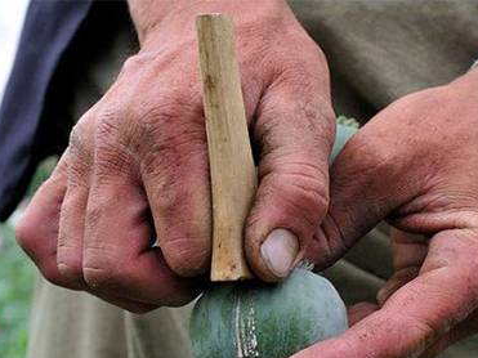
longest dimension the wooden tool
Reply in plain English. -> Roughly 9.8 cm at its longest.
So how far away from us is the green poppy seed pod at pixel (262, 325) in this picture? Reply in plain English. -> Its depth is about 81.9 cm.
distance camera the wooden tool
Reply in plain English. -> Depth: 81.3 cm.
What gripper opening do I need for the wooden tool? Reply in plain English. -> Somewhere near 1.5 cm.
